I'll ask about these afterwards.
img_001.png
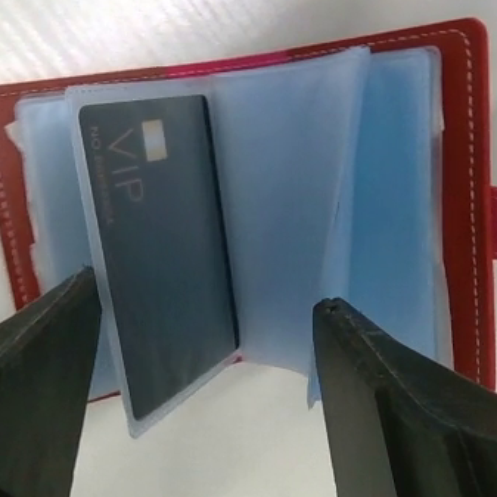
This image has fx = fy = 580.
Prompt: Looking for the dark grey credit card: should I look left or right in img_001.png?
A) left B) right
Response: A

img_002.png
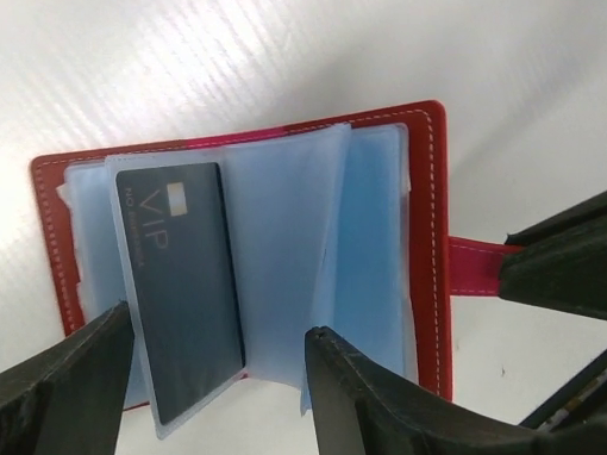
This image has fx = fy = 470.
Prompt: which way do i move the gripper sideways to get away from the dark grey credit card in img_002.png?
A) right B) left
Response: A

